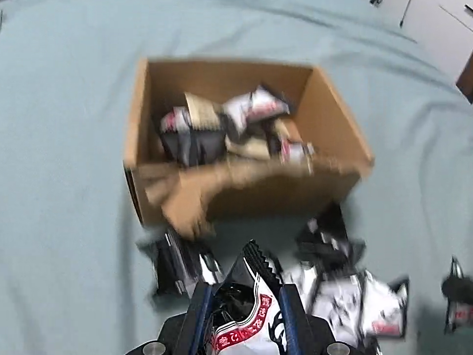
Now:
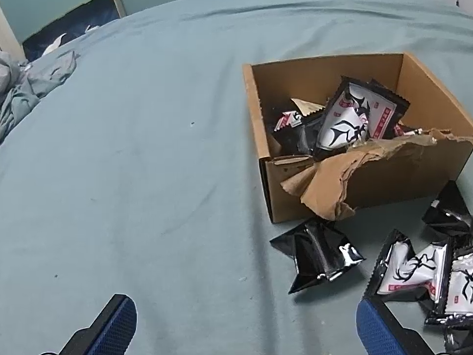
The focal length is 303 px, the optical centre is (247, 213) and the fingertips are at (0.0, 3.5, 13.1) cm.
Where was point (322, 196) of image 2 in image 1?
[181, 213]
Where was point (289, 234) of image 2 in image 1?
[153, 242]
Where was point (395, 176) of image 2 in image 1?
[272, 194]
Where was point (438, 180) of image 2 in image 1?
[321, 200]
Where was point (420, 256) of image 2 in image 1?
[284, 275]
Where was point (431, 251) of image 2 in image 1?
[297, 271]
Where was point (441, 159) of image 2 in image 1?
[323, 183]
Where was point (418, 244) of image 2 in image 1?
[288, 263]
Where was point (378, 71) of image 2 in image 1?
[283, 82]
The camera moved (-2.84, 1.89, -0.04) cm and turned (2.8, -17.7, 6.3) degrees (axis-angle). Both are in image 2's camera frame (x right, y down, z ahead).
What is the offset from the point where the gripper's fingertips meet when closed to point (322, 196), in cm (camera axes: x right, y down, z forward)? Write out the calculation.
Same point in image 1: (181, 213)
Lens distortion: too large to triangulate
Depth ≈ 17.7 cm
Right of the camera = (x − centre x) × depth ÷ focal length = (322 − 247) × 17.7 ÷ 303 = 4.4 cm
Down from the camera = (y − centre y) × depth ÷ focal length = (196 − 213) × 17.7 ÷ 303 = -1.0 cm
Offset = (right, down, depth) − fingertips = (4.4, -1.0, 17.7) − (0.0, 3.5, 13.1) = (4.4, -4.5, 4.6) cm
Would the fingertips close on that exact spot? no
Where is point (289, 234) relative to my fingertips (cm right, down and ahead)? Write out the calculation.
Same point in image 1: (153, 242)
Lens distortion: too large to triangulate
Depth ≈ 21.7 cm
Right of the camera = (x − centre x) × depth ÷ focal length = (289 − 247) × 21.7 ÷ 303 = 3.0 cm
Down from the camera = (y − centre y) × depth ÷ focal length = (234 − 213) × 21.7 ÷ 303 = 1.5 cm
Offset = (right, down, depth) − fingertips = (3.0, 1.5, 21.7) − (0.0, 3.5, 13.1) = (3.0, -2.0, 8.6) cm
Would the fingertips close on that exact spot? no
